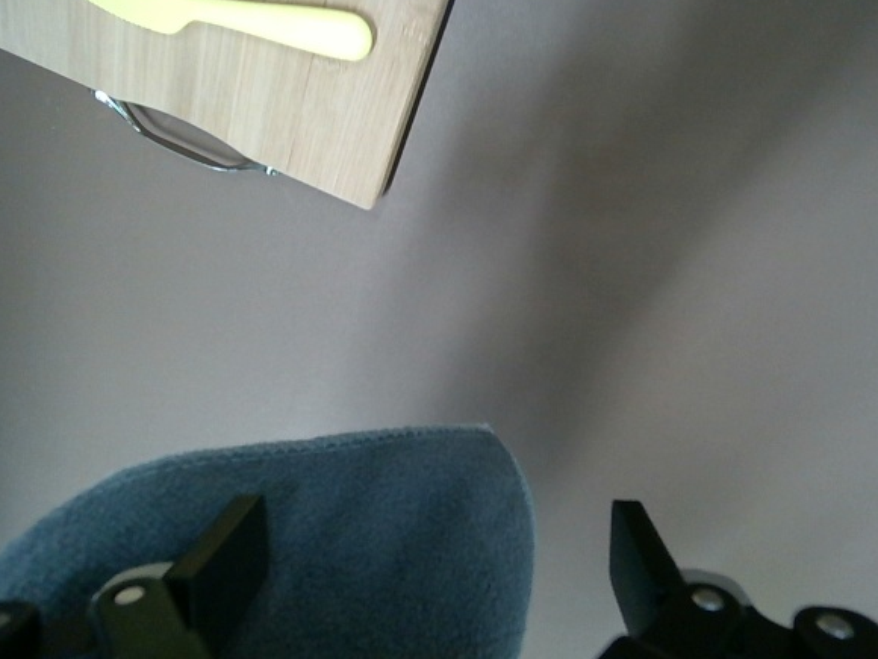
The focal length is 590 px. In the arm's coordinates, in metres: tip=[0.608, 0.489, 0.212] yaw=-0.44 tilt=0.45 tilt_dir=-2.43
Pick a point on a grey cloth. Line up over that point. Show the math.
Grey cloth: at (403, 530)
Spot straight below the gripper: (446, 500)
Gap right in the image ≈ -0.011 m
Gap up in the image ≈ -0.003 m
Image right, in the arm's axes = (cos(yaw), sin(yaw)) = (cos(-0.44), sin(-0.44)) = (0.905, -0.426)
Image up, in the arm's axes = (-sin(yaw), cos(yaw)) = (0.426, 0.905)
Move = gap right * image right + gap up * image up = -0.011 * (0.905, -0.426) + (-0.003) * (0.426, 0.905) = (-0.011, 0.002) m
New position = tip + move = (0.608, 0.489) + (-0.011, 0.002) = (0.597, 0.491) m
Distance to move = sqrt((-0.011)^2 + 0.002^2) = 0.011 m
Lined up before moving (within 0.02 m)? 0.011 < 0.02, so yes
